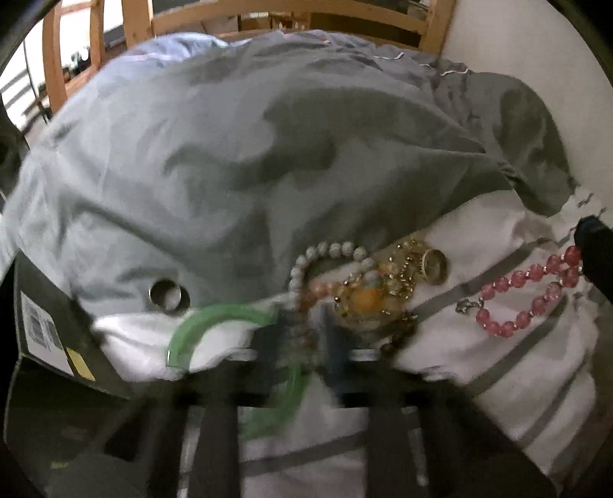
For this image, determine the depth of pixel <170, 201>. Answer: Around 0.126 metres.
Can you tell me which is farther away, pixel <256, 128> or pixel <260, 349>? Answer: Pixel <256, 128>.
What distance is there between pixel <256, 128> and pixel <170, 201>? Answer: Around 0.072 metres.
